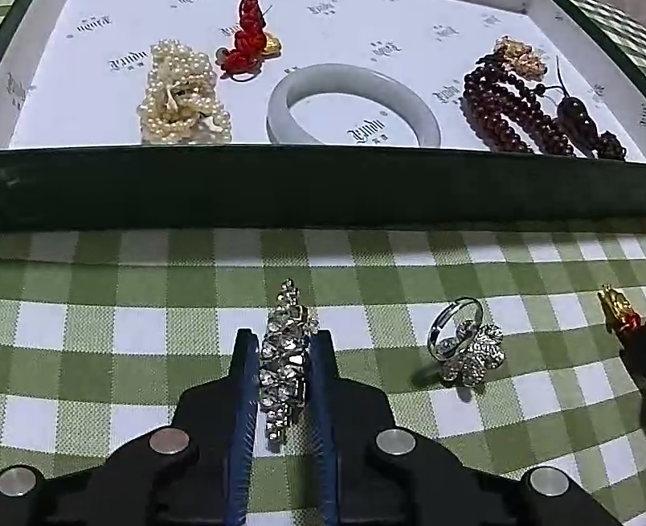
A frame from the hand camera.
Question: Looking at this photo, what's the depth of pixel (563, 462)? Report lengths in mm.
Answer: approximately 129 mm

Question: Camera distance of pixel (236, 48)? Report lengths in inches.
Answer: approximately 7.8 in

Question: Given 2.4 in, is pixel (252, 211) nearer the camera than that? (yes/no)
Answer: no

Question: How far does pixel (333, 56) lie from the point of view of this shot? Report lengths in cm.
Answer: approximately 22.3 cm

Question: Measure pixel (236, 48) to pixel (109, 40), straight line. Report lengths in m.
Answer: approximately 0.062 m

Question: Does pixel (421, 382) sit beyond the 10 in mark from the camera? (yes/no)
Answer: no

